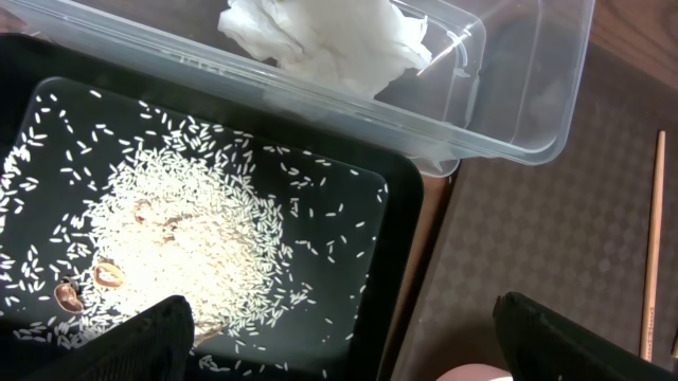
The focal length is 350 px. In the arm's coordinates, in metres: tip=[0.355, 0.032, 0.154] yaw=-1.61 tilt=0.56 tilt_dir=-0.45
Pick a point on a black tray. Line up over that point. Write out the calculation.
Black tray: at (36, 61)
Where the gripper would land: (287, 248)
Error right in the image ≈ -0.154 m
Error up in the image ≈ 0.116 m
Image right, in the arm's axes = (cos(yaw), sin(yaw)) = (cos(-1.61), sin(-1.61)) = (-0.039, -0.999)
Image up, in the arm's axes = (-sin(yaw), cos(yaw)) = (0.999, -0.039)
Move = error right × image right + error up × image up = -0.154 × (-0.039, -0.999) + 0.116 × (0.999, -0.039) = (0.122, 0.149) m
New position = tip + move = (0.355, 0.032) + (0.122, 0.149) = (0.477, 0.181) m
Length of the move = √(0.122² + 0.149²) = 0.193 m
Lined up already (within 0.02 m)? 0.193 ≥ 0.02, so no
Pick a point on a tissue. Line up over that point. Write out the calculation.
Tissue: at (344, 42)
Where the gripper would land: (287, 248)
Error right in the image ≈ 0.033 m
Error up in the image ≈ 0.142 m
Image right, in the arm's axes = (cos(yaw), sin(yaw)) = (cos(-1.61), sin(-1.61)) = (-0.039, -0.999)
Image up, in the arm's axes = (-sin(yaw), cos(yaw)) = (0.999, -0.039)
Move = error right × image right + error up × image up = 0.033 × (-0.039, -0.999) + 0.142 × (0.999, -0.039) = (0.141, -0.039) m
New position = tip + move = (0.355, 0.032) + (0.141, -0.039) = (0.496, -0.007) m
Length of the move = √(0.141² + (-0.039)²) = 0.146 m
Lined up already (within 0.02 m)? 0.146 ≥ 0.02, so no
